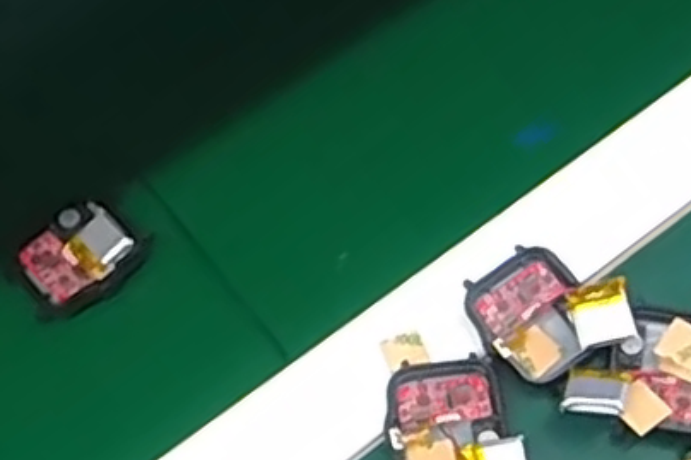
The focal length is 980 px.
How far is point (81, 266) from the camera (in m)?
0.35
